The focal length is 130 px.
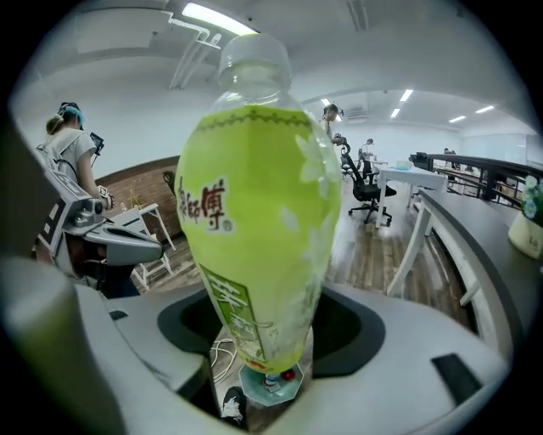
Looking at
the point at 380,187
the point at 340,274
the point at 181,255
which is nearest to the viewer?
the point at 340,274

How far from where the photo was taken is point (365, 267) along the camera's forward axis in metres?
0.91

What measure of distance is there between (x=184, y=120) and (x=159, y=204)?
1562 mm

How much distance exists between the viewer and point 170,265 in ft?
4.29

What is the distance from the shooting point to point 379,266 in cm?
86.5

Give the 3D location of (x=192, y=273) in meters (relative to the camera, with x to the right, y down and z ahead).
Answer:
(-0.818, 0.598, 1.172)

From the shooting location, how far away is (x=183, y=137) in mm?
1804

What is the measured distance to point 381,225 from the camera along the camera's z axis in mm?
1382

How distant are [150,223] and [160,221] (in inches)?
11.95

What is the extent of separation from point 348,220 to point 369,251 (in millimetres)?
702

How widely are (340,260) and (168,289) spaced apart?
1676 millimetres

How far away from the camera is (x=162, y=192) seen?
1.73m

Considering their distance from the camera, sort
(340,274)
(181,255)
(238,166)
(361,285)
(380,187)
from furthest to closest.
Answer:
(181,255) > (380,187) > (340,274) > (361,285) > (238,166)

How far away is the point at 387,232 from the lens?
1.23 metres

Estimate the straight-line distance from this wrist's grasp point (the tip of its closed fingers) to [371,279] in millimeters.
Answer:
1129

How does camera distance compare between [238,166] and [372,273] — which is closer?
[238,166]

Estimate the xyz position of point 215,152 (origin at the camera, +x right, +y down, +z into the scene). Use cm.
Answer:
(-2.4, -2.9, 5.1)

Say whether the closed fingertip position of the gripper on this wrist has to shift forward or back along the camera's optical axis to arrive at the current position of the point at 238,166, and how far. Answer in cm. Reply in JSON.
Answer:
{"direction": "back", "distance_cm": 5.6}

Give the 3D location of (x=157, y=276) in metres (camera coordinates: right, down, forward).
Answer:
(-1.306, 0.699, 1.129)

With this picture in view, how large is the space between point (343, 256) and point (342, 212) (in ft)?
3.49

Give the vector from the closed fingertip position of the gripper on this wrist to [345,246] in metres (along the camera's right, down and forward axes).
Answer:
(0.795, 0.262, 1.097)

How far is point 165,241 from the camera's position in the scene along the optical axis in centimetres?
182.6

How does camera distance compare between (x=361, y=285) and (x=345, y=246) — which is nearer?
(x=361, y=285)

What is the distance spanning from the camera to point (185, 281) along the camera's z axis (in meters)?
1.06

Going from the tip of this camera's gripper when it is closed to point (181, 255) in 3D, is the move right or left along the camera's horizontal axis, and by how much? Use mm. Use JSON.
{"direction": "left", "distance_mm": 1183}

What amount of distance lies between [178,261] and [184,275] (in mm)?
350
